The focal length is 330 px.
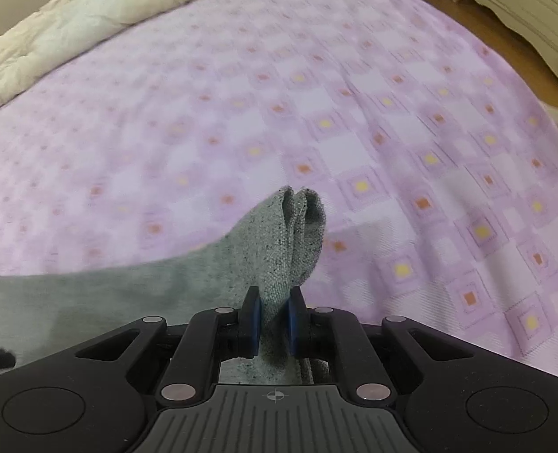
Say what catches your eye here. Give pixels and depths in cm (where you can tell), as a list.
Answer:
- bedspread (366, 123): 27.3 cm
- grey pants (295, 229)

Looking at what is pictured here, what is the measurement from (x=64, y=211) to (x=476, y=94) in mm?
454

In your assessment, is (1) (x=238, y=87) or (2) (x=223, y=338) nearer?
(2) (x=223, y=338)

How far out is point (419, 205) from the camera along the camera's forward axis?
0.223m

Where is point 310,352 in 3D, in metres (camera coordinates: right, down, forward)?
(0.009, 0.037, 0.091)

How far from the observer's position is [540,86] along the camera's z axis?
98.0 centimetres

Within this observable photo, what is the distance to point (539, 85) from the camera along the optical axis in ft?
3.227

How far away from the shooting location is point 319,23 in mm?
386

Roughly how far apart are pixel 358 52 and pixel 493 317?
1.004 ft

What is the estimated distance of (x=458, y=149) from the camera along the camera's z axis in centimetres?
24.0

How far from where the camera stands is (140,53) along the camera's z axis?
0.463 metres

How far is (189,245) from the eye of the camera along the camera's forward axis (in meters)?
0.248

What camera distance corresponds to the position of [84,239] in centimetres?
28.3

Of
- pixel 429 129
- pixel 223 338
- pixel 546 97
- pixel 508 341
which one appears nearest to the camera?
pixel 223 338

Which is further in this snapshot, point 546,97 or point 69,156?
point 546,97

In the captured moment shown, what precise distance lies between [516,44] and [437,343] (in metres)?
1.811

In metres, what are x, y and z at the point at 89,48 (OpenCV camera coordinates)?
(-0.424, -0.400, 0.571)

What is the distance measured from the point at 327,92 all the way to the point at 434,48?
0.510ft
